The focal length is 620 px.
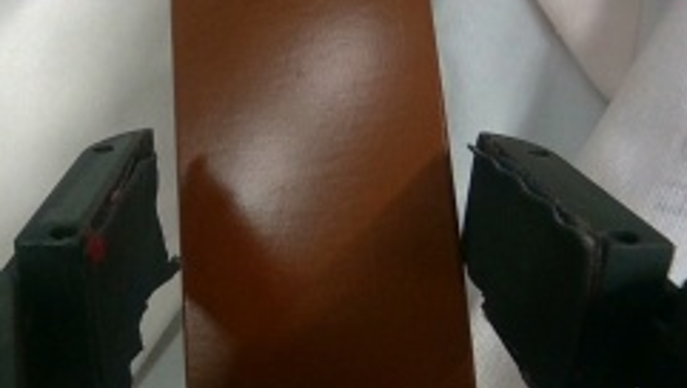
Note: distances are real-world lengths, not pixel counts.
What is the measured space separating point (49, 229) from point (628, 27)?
16.1 cm

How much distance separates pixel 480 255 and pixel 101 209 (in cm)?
5.6

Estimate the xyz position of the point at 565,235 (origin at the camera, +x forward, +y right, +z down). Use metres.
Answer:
(0.079, 0.026, 0.005)

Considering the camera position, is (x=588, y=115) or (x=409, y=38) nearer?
(x=409, y=38)

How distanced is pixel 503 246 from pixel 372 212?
0.063ft

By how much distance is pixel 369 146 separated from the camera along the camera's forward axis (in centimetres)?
9.6

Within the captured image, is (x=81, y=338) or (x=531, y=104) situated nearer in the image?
(x=81, y=338)

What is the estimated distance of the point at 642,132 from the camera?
5.88 inches

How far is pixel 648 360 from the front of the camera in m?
0.078

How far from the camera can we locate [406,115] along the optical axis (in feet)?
0.363

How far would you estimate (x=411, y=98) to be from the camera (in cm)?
11.5

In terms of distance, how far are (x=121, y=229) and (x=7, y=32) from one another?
0.117 m

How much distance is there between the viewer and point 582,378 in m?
0.080

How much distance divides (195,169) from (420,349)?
4.3 centimetres

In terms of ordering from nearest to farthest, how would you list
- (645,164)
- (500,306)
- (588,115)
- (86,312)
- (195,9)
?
(86,312) → (500,306) → (195,9) → (645,164) → (588,115)

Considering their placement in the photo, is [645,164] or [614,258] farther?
[645,164]

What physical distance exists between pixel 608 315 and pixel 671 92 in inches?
3.54

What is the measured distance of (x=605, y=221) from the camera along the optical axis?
0.259 feet

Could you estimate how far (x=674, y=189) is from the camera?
143 millimetres

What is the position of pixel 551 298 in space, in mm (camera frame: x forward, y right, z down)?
(82, 26, 13)

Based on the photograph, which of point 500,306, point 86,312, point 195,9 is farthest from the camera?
point 195,9

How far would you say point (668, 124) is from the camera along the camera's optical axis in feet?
0.481

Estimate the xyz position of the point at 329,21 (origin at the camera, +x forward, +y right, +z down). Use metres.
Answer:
(0.116, -0.003, -0.033)
